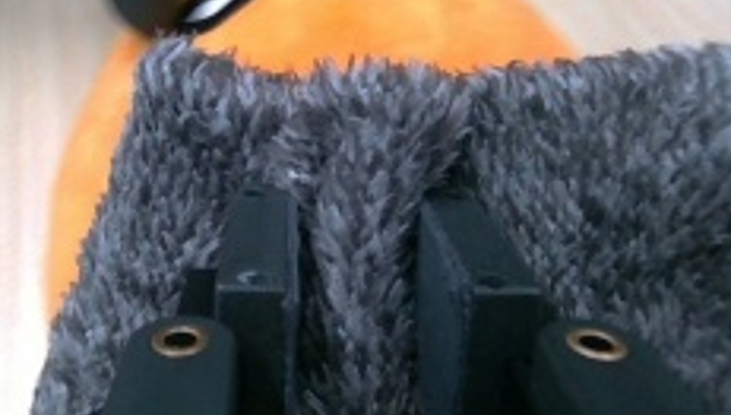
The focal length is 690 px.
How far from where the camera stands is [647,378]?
0.217ft

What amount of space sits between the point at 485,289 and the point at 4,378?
0.162 meters

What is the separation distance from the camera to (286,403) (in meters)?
0.075

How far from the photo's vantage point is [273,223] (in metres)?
0.083

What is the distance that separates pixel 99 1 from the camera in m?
0.290

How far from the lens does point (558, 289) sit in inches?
3.94

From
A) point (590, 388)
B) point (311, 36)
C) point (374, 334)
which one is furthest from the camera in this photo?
point (311, 36)

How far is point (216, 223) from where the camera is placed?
0.295ft

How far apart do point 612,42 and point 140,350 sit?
0.847 feet

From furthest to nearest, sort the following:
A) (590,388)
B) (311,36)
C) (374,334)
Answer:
(311,36)
(374,334)
(590,388)

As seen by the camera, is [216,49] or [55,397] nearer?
[55,397]

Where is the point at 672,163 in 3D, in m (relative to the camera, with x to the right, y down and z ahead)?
(0.040, -0.006, 0.096)

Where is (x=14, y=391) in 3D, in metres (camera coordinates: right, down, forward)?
(-0.097, 0.051, 0.180)

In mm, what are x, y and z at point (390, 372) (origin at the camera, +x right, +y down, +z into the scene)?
(3, 20, 88)

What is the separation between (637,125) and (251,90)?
0.052 m

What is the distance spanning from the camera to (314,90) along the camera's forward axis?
3.60 inches

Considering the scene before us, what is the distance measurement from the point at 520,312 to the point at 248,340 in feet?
0.092

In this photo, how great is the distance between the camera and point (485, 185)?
97 millimetres

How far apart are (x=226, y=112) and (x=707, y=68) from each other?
6.5 centimetres

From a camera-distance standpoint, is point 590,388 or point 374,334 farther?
point 374,334

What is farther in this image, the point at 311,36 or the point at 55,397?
the point at 311,36

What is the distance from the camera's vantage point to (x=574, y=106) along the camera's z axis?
0.098 metres
